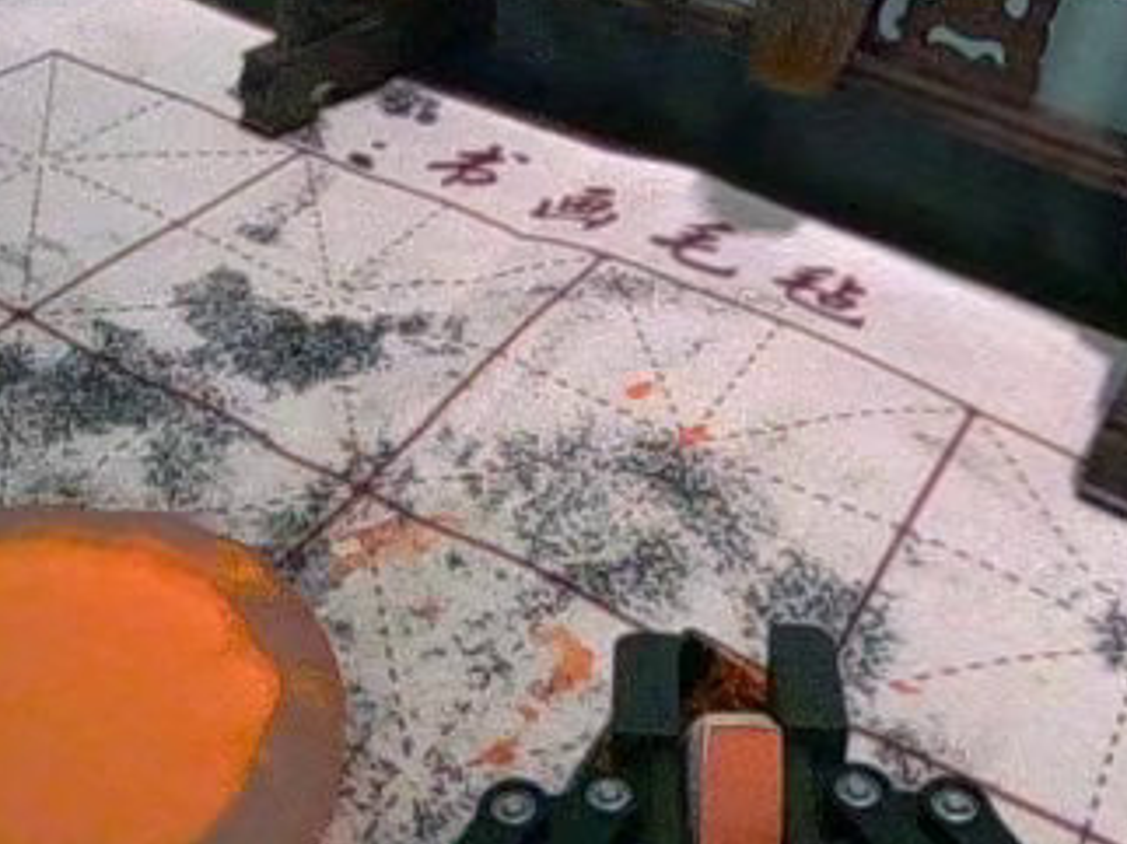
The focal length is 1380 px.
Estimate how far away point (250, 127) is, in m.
0.40
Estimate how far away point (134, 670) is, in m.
0.22
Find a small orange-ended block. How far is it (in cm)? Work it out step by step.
Pixel: (733, 803)
Opposite edges: (686, 811), (787, 813)
Span in pixels = sqrt((787 - 686)^2 + (813 - 811)^2) = 101 px
Physical span: about 1.1 cm
Depth = focal length * physical span / span in pixels = 1380 * 1.1 / 101 = 15.0 cm
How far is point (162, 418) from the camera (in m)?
0.29
